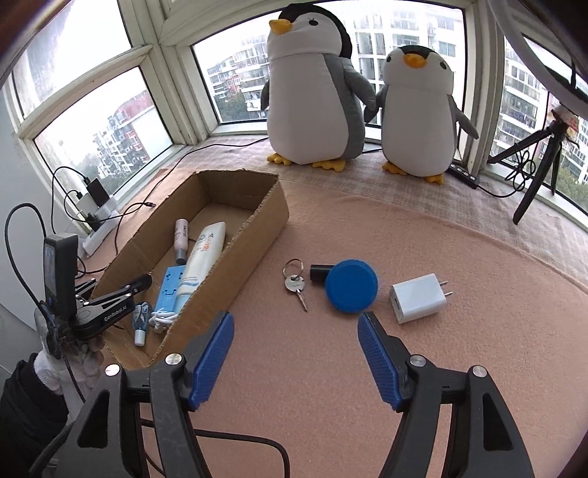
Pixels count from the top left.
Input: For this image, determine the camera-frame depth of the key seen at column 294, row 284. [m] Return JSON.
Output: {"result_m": 0.235}
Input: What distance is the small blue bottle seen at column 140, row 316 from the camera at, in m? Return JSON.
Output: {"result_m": 0.219}
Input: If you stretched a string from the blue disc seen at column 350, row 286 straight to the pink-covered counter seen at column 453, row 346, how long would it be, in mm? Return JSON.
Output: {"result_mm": 121}
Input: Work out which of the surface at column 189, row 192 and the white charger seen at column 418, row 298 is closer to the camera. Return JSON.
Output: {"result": "white charger seen at column 418, row 298"}
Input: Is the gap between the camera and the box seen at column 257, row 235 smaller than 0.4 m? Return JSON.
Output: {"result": true}
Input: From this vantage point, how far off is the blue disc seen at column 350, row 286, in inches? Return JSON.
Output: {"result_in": 7.8}
